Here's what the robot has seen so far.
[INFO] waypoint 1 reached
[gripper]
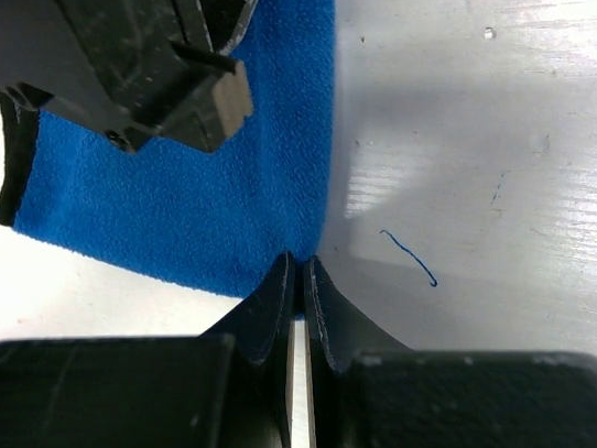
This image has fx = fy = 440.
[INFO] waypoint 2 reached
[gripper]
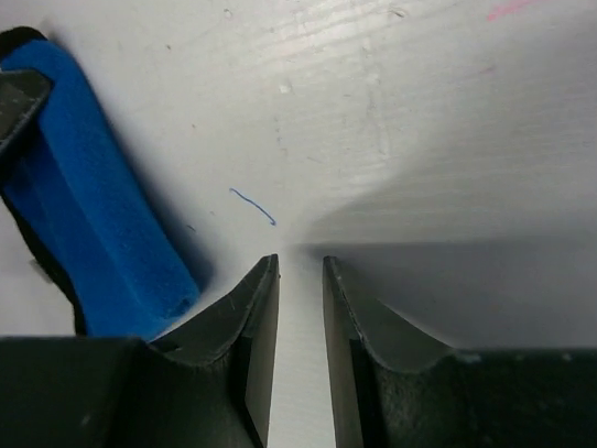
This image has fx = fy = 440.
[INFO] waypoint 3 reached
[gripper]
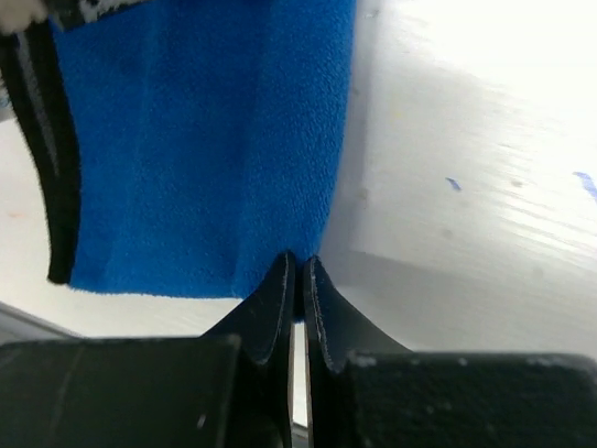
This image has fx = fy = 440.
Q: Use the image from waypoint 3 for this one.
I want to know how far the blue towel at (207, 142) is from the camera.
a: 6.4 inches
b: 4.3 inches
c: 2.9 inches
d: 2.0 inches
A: a
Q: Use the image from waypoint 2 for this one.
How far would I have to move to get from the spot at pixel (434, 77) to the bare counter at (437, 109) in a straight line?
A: 0.3 inches.
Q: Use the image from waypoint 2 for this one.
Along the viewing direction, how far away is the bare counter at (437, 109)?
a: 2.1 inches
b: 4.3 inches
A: b
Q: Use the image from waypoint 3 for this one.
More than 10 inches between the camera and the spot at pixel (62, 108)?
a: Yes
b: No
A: b
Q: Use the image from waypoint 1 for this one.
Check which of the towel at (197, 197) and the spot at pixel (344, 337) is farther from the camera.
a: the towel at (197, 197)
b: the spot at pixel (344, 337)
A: a
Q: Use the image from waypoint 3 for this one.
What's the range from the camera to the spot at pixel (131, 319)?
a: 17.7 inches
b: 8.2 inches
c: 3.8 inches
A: b
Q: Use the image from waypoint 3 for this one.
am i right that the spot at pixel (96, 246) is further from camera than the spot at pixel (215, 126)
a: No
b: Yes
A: b
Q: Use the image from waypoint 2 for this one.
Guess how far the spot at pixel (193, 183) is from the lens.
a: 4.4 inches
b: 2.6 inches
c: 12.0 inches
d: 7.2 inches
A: d
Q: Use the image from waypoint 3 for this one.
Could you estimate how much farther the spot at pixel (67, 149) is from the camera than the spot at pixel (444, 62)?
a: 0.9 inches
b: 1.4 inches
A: b
